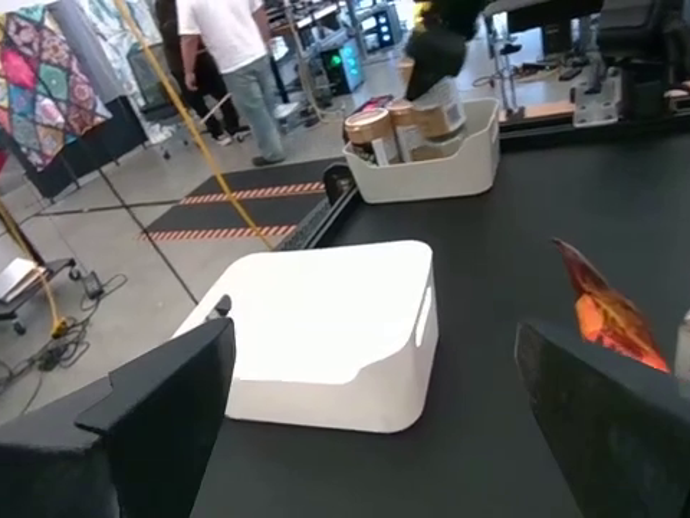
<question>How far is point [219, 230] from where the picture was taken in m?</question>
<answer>about 2.83 m</answer>
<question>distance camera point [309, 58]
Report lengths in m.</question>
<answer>about 4.58 m</answer>
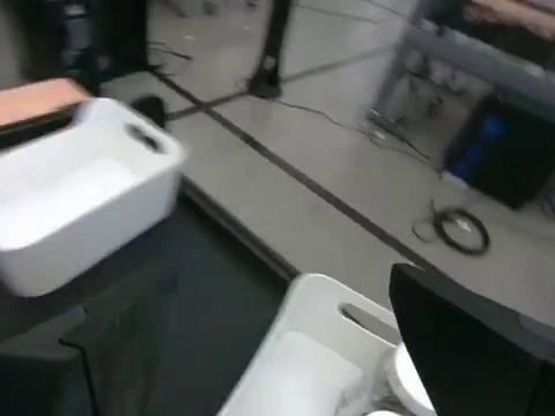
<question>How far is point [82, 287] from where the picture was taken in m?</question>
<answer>about 0.33 m</answer>
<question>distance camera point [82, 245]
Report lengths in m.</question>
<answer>about 0.32 m</answer>
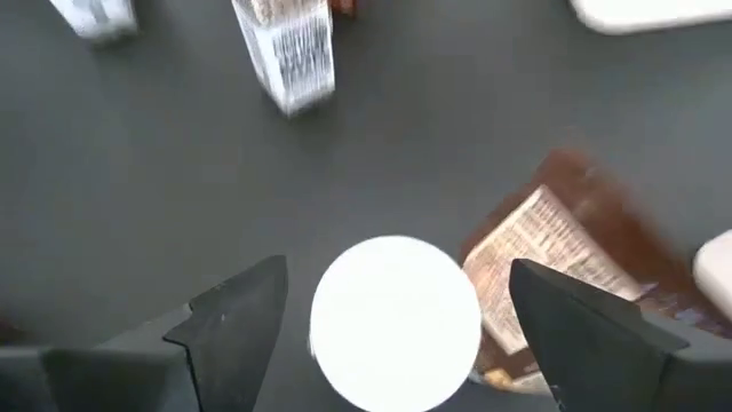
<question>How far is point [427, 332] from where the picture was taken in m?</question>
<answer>about 0.10 m</answer>
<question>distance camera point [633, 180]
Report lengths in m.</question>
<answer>about 0.24 m</answer>
